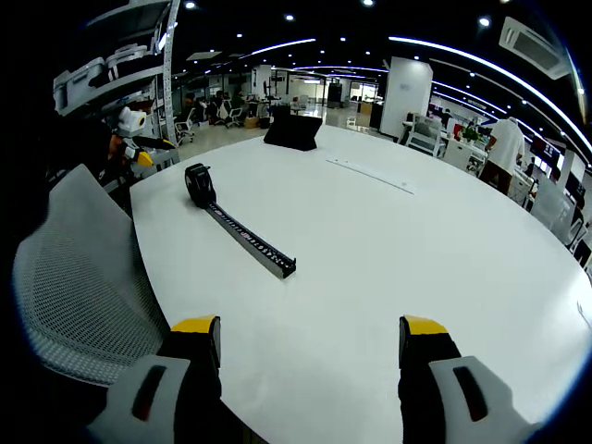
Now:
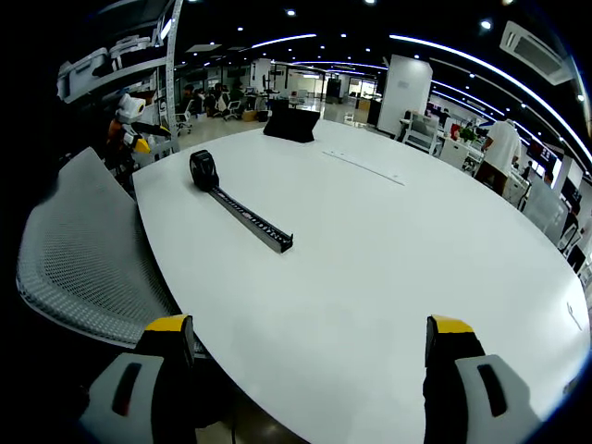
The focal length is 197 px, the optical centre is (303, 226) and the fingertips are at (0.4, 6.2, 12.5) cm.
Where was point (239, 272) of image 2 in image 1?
[237, 301]
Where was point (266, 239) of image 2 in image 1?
[267, 263]
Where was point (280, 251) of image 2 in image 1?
[282, 276]
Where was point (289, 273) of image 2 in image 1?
[292, 300]
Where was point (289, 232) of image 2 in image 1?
[292, 256]
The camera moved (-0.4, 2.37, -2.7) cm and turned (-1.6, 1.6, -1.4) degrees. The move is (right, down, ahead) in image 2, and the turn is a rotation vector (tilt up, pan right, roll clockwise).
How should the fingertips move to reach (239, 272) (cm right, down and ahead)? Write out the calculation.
In image 1: (237, 301)
Lens distortion: too large to triangulate
Depth by eye ≈ 26.0 cm
Right of the camera ≈ -9.0 cm
Down from the camera ≈ 6.4 cm
From the fingertips = (right, down, depth) - fingertips = (-9.0, 6.4, 26.0) - (0.4, 6.2, 12.5) = (-9.4, 0.2, 13.5) cm
Between the fingers? no
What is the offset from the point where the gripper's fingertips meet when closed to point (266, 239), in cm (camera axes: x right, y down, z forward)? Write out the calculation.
In image 1: (267, 263)
Lens distortion: small
Corrected for the turn = (267, 263) rotated by (1.6, -1.6, 1.4) degrees = (261, 257)
Disparity in y = 257 - 239 = 18 px
Pixels from centre = 257 - 226 = 31 px
Depth = (focal length * move down - pixels from centre * move ahead) / disparity = (197 * 2.37 - 31 * (-2.7)) / 18 = (466.89 - (-83.7)) / 18 = 550.59 / 18 = 30.6 cm
Right of the camera = (x - centre x) * depth / focal length = (266 - 303) * 30.6 / 197 = -5.7 cm
Down from the camera = (y - centre y) * depth / focal length = (239 - 226) * 30.6 / 197 = 2.0 cm
From the fingertips = (right, down, depth) - fingertips = (-5.7, 2.0, 30.6) - (0.4, 6.2, 12.5) = (-6.1, -4.2, 18.1) cm
Between the fingers? no
